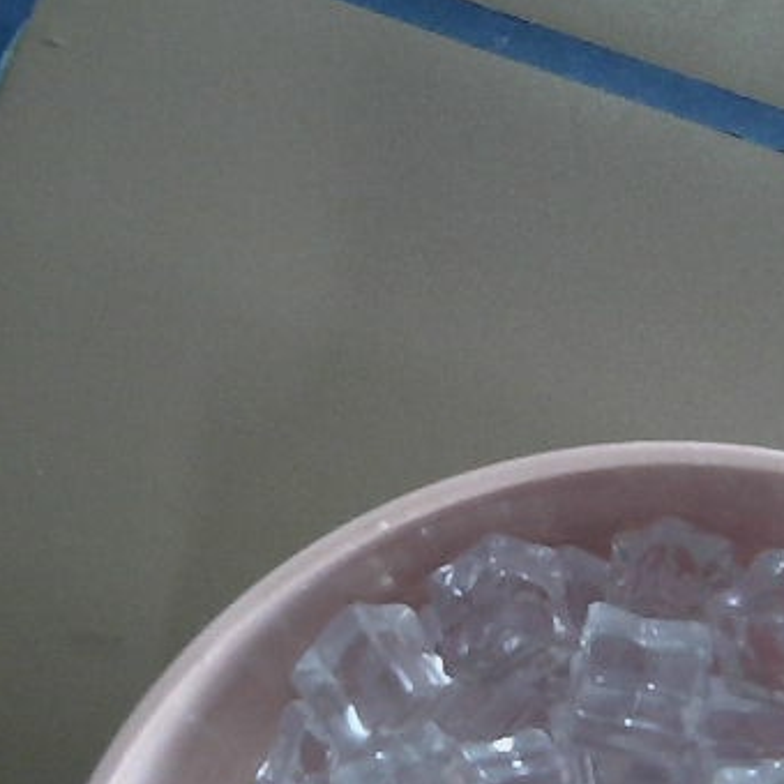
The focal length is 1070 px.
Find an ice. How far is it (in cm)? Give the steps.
Pixel: (372, 676)
Edge pixels: (310, 707), (426, 636)
Apparent span = sqrt((426 - 310)^2 + (707 - 636)^2) = 136 px
Physical span ≈ 2.7 cm
Distance = focal length * physical span / apparent span = 1070 * 2.7 / 136 = 21.2 cm
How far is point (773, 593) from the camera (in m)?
0.205
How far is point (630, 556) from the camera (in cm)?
20.9
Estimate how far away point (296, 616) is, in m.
0.183
